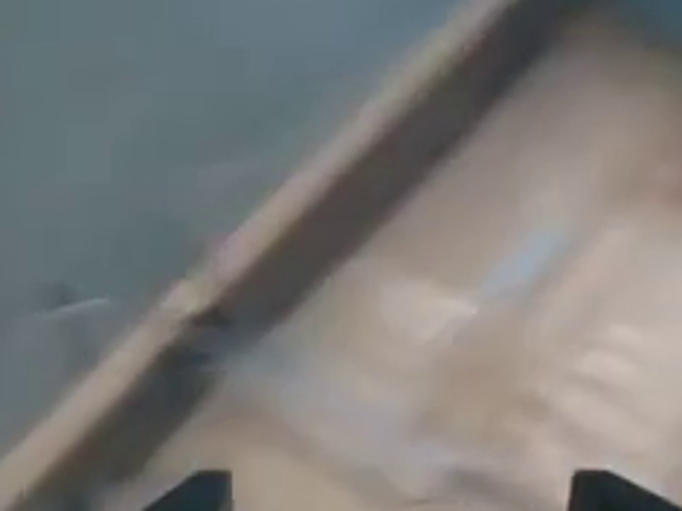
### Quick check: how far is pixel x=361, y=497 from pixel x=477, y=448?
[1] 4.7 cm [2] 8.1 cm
1

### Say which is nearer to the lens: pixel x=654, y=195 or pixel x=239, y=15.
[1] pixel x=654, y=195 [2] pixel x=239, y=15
1

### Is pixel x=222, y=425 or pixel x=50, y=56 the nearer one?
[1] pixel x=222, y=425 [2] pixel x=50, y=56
1

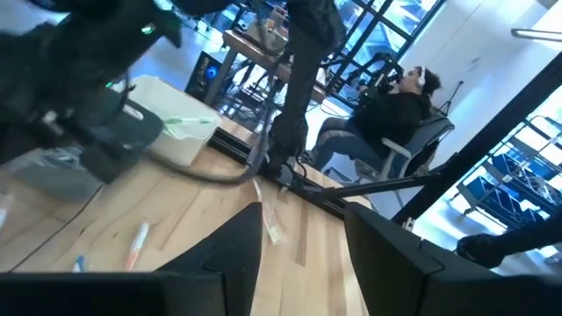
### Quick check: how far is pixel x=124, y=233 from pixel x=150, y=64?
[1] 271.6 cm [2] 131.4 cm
1

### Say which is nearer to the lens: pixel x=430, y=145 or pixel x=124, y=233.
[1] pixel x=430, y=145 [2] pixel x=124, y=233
2

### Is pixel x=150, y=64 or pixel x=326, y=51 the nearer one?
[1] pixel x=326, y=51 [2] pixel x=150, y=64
1

